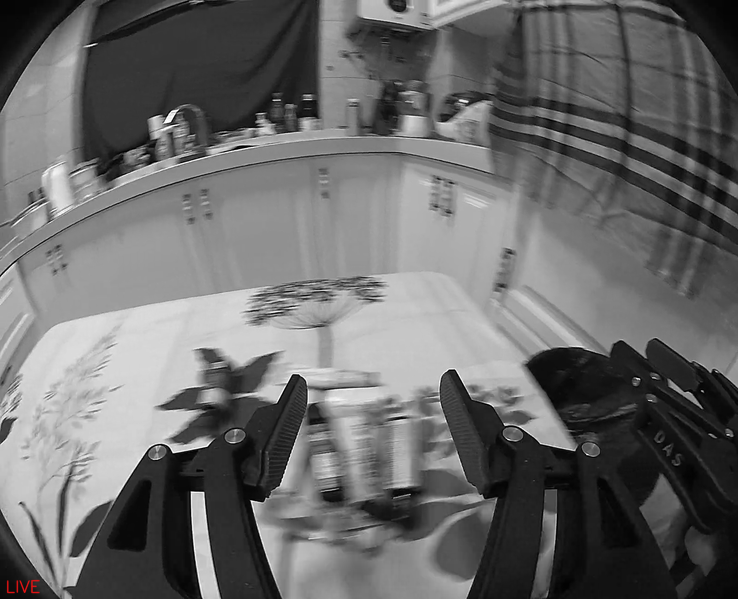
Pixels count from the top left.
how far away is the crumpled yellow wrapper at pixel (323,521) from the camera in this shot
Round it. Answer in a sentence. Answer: The camera depth at the crumpled yellow wrapper at pixel (323,521) is 12 centimetres.
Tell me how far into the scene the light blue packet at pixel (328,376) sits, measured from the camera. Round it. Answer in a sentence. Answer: The light blue packet at pixel (328,376) appears at a camera distance of 22 centimetres.
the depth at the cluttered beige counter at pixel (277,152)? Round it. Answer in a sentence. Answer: Measured from the camera, the cluttered beige counter at pixel (277,152) is 81 centimetres away.
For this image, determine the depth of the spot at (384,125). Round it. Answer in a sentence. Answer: The camera is separated from the spot at (384,125) by 117 centimetres.
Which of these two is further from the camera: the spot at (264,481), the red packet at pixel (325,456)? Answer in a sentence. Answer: For the spot at (264,481) versus the red packet at pixel (325,456), the deeper object is the red packet at pixel (325,456).
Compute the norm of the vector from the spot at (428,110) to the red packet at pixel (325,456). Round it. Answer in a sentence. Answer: Between the spot at (428,110) and the red packet at pixel (325,456), the distance is 137 centimetres.
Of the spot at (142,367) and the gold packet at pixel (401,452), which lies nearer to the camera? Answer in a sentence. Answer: In the depth comparison of the spot at (142,367) and the gold packet at pixel (401,452), the closer one is the gold packet at pixel (401,452).
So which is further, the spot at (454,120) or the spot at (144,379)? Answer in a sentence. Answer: Comparing the spot at (144,379) and the spot at (454,120), the more distant object is the spot at (454,120).
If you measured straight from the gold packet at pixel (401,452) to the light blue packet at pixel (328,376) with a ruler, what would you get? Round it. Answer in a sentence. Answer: The actual distance between the gold packet at pixel (401,452) and the light blue packet at pixel (328,376) is close to 9 centimetres.
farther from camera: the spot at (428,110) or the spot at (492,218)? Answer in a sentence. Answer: Between the spot at (428,110) and the spot at (492,218), the object deeper in the scene is the spot at (428,110).
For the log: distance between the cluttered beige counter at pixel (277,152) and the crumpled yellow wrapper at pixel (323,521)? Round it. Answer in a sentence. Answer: The crumpled yellow wrapper at pixel (323,521) lies at a distance from the cluttered beige counter at pixel (277,152) of about 99 centimetres.
